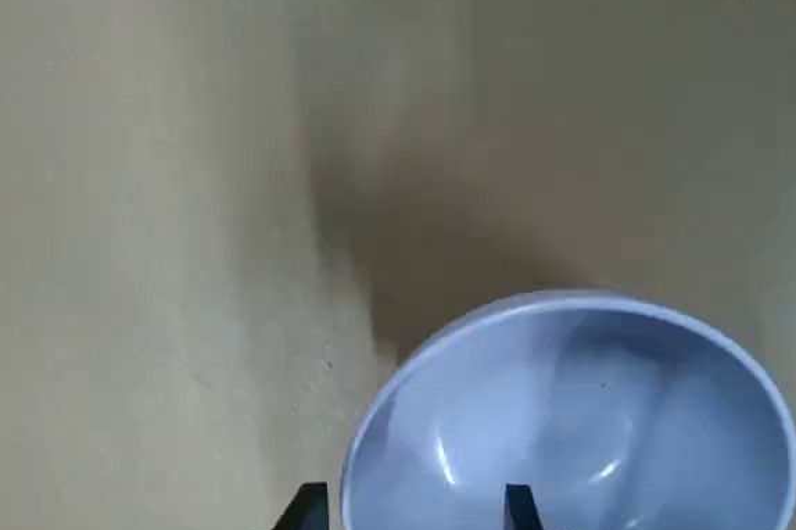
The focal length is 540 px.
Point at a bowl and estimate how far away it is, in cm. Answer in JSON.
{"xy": [648, 433], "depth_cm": 18.9}
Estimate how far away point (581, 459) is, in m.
0.202
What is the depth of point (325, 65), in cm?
16.7
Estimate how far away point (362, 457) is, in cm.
16.7
